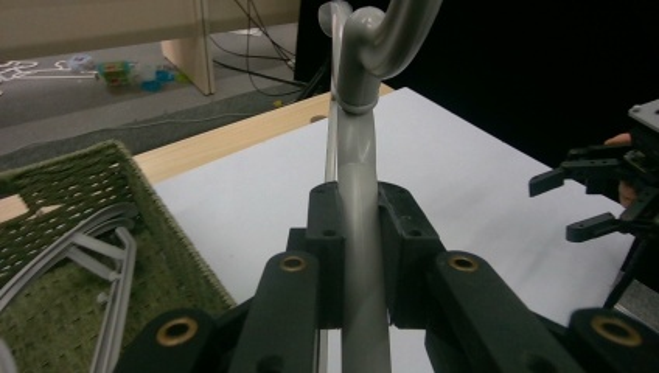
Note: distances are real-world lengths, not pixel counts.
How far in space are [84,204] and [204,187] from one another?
14.8cm

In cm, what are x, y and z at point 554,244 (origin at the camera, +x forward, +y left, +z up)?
(48.6, -32.6, -8.4)

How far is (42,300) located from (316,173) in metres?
0.351

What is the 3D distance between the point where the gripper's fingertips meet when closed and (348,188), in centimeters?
1.1

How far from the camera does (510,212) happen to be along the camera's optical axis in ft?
1.715

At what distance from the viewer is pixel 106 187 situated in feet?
1.157

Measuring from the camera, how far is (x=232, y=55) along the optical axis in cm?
221.5

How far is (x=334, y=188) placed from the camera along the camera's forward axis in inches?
4.38

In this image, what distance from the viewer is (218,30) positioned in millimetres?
1647

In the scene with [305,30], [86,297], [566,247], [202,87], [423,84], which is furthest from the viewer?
[202,87]

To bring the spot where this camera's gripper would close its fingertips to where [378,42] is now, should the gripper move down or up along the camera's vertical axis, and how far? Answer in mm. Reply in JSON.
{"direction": "up", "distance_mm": 43}

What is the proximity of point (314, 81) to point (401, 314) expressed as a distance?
5.384ft

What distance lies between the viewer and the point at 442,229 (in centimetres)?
47.8

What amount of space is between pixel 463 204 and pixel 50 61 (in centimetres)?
234.9

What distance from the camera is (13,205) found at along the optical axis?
0.401 m

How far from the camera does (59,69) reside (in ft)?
6.035

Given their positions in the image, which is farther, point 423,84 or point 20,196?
point 423,84

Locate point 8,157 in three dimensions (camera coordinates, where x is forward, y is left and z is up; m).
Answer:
(1.340, 1.284, 0.116)

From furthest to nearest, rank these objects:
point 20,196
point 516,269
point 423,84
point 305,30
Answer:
point 305,30
point 423,84
point 516,269
point 20,196

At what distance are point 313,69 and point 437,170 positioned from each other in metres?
1.251

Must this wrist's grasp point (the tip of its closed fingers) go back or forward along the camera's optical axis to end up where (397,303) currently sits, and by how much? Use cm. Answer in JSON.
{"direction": "back", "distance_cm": 3.2}

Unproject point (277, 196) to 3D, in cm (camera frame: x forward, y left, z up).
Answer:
(47.7, 7.4, -1.4)

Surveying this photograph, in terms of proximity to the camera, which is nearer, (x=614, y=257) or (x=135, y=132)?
(x=614, y=257)

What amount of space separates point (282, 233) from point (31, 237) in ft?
0.832

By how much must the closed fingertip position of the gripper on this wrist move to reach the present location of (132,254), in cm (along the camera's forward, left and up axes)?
(23.3, 21.3, -6.2)

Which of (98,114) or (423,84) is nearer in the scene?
(423,84)

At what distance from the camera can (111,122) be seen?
1.581m
